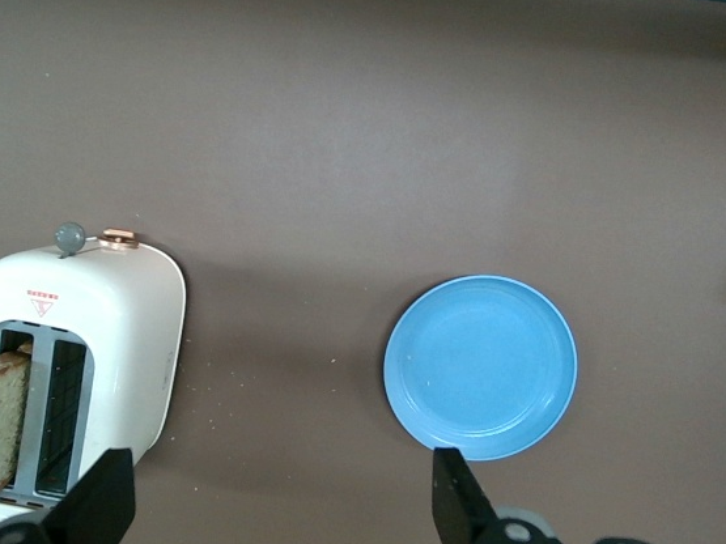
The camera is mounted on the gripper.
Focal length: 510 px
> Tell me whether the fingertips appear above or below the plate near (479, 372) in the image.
Below
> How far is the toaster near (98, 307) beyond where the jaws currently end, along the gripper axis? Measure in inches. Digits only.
8
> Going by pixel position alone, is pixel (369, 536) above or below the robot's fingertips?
Below
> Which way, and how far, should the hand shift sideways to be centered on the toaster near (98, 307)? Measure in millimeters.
152 to the left
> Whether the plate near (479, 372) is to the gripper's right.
Yes
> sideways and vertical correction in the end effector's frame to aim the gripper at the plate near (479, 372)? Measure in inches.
7 to the right, then 3 down
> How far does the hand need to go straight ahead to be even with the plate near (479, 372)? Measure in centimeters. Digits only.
37
